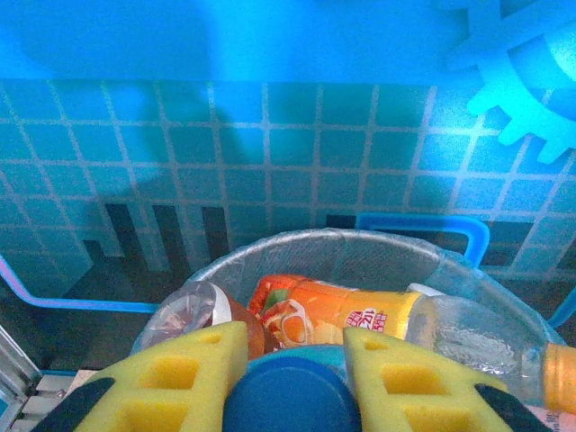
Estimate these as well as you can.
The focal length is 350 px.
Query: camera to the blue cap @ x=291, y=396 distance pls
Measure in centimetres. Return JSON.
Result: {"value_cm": 6.7}
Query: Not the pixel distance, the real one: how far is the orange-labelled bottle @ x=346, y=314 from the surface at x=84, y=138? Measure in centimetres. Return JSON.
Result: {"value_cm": 23.4}
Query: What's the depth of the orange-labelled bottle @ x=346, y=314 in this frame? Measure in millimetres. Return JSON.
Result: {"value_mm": 228}
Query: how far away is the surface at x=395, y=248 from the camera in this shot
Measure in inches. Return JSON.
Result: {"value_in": 11.0}
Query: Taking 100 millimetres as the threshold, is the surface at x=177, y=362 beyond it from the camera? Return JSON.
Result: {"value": false}
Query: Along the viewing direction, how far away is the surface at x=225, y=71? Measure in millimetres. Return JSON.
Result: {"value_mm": 231}
